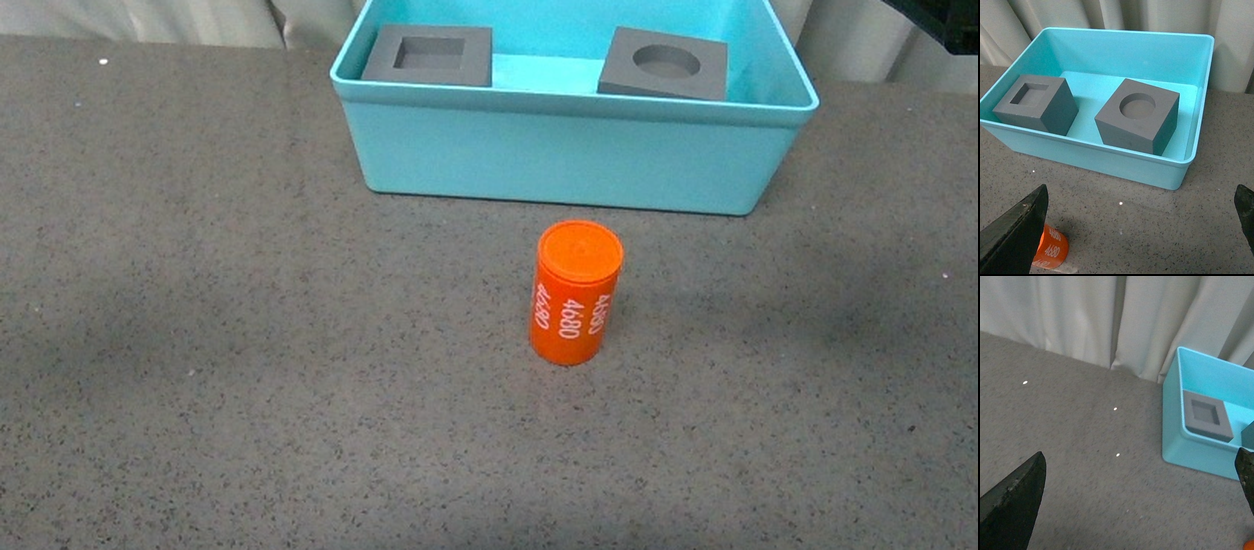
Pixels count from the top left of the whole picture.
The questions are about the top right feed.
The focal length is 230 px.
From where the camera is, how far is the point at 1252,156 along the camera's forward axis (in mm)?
335

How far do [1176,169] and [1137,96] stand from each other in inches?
5.16

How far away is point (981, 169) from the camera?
40.0 cm

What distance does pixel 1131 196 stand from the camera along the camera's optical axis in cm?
32.8

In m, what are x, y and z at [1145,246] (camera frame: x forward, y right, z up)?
(0.285, 0.037, -0.139)

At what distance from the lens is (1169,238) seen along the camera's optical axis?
0.29 m

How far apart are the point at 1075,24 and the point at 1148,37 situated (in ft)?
0.48

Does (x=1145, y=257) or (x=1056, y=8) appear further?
(x=1056, y=8)

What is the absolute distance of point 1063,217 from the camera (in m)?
0.33

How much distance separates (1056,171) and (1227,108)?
0.31 meters

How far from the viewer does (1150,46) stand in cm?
40.4

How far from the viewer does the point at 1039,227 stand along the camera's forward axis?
0.09 meters

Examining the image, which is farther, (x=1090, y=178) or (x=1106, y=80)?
(x=1106, y=80)

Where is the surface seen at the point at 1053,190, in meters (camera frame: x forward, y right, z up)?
(0.353, -0.099, -0.084)

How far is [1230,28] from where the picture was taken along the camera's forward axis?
0.34 m

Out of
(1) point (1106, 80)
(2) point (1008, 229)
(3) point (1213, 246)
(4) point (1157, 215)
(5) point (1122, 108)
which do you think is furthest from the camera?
(1) point (1106, 80)

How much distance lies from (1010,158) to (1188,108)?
330mm
